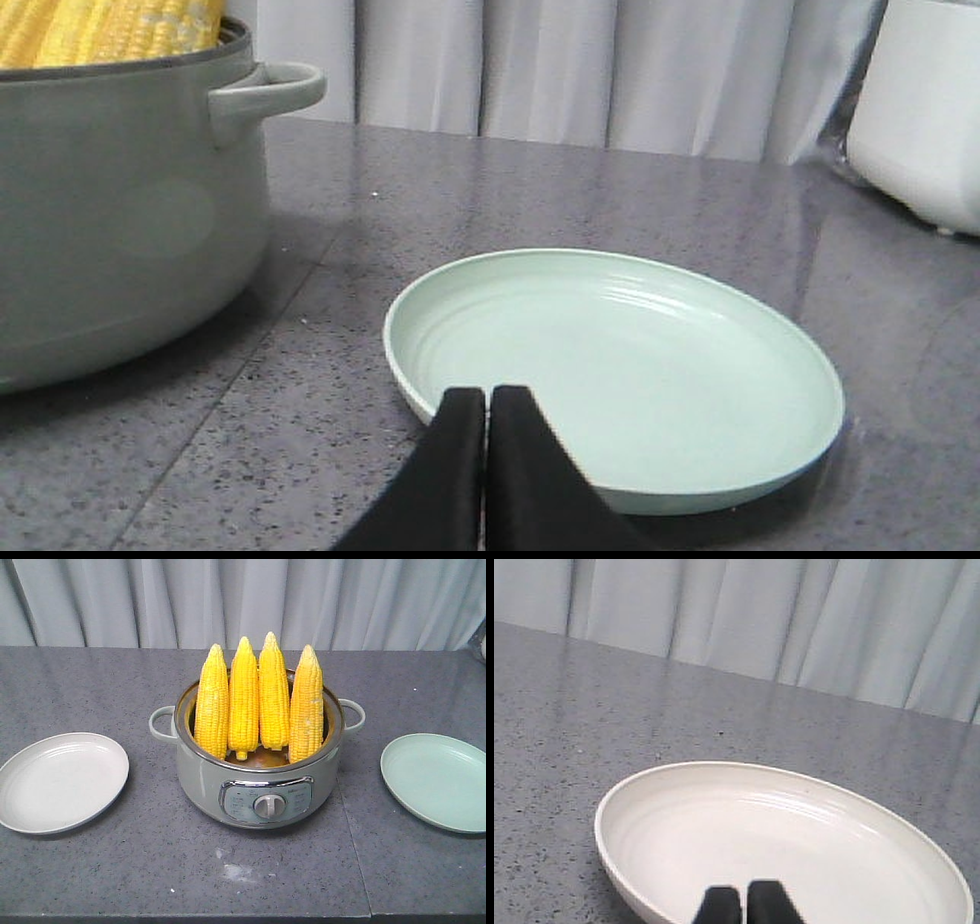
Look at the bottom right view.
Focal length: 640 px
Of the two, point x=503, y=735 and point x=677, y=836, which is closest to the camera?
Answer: Point x=677, y=836
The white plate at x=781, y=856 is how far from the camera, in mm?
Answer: 365 millimeters
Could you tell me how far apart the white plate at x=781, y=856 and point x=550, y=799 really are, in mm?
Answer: 145 millimeters
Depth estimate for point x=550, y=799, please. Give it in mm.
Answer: 392 millimeters
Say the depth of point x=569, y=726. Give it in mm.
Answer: 507 millimeters
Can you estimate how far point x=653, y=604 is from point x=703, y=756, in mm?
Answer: 301 millimeters
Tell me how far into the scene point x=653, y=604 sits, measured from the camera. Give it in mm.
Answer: 743 millimeters
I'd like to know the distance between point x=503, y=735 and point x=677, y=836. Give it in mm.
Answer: 181 millimeters
